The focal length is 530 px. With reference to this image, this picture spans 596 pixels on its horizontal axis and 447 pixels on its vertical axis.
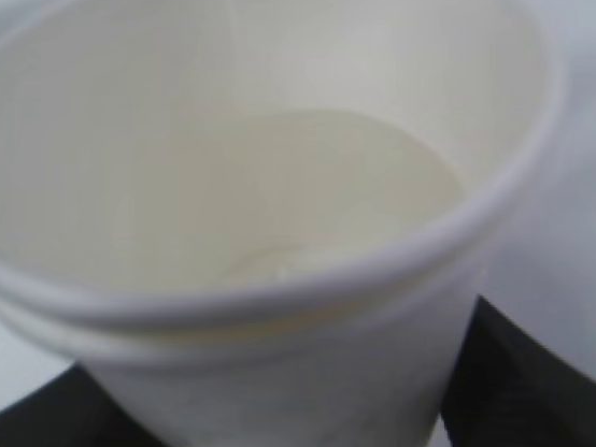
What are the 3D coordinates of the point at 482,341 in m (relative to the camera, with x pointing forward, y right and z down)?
(0.089, 0.031, 0.020)

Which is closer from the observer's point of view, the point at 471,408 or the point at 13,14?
the point at 471,408

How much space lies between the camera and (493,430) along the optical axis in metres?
0.087

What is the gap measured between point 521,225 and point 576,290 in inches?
1.17

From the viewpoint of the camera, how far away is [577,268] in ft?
0.578

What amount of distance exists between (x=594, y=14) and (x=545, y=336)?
0.169 metres

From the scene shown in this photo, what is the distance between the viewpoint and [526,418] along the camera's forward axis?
0.077 metres

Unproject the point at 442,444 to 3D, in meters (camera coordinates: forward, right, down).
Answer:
(0.154, 0.041, 0.063)

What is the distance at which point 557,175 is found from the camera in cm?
19.9

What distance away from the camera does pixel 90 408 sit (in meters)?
0.074

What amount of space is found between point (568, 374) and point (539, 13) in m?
0.227

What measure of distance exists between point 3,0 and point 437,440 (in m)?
0.434

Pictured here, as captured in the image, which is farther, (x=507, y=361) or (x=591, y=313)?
(x=591, y=313)

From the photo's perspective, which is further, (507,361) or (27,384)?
(27,384)

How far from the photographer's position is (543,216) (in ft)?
0.623

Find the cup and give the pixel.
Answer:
[264,228]

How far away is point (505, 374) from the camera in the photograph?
8.2 cm

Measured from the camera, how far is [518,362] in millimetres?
79
